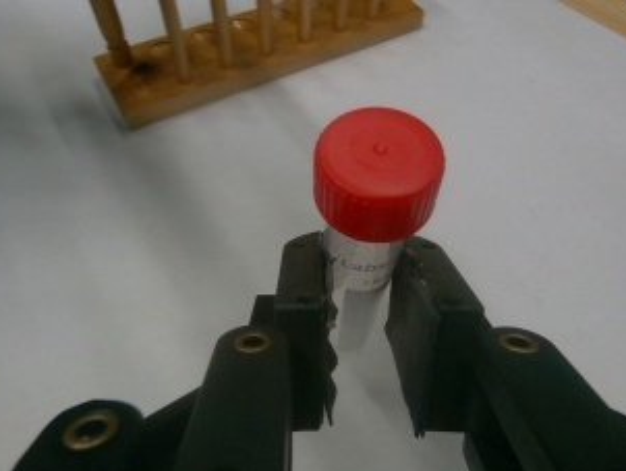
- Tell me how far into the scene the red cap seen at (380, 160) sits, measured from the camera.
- Close to 7.3 centimetres.
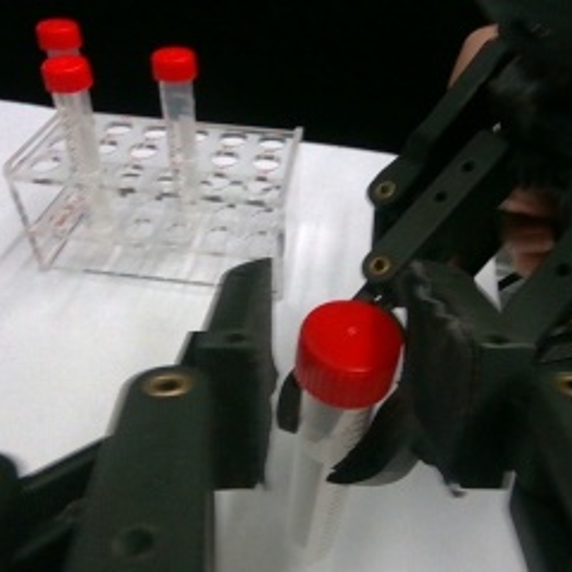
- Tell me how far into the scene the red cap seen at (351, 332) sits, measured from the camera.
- Close to 10.5 centimetres.
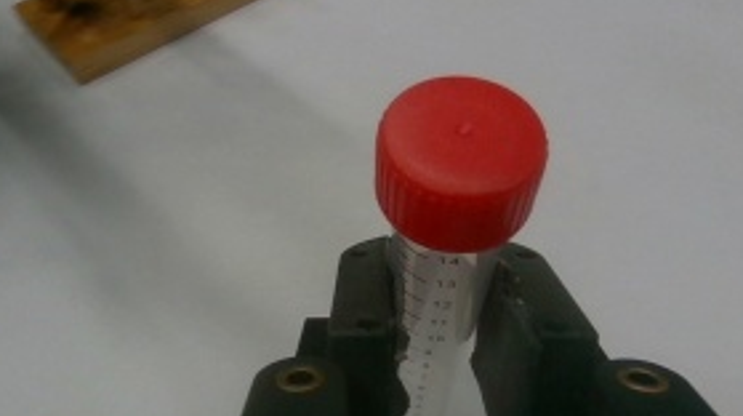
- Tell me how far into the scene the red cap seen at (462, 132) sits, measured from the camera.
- Close to 6.8 centimetres.
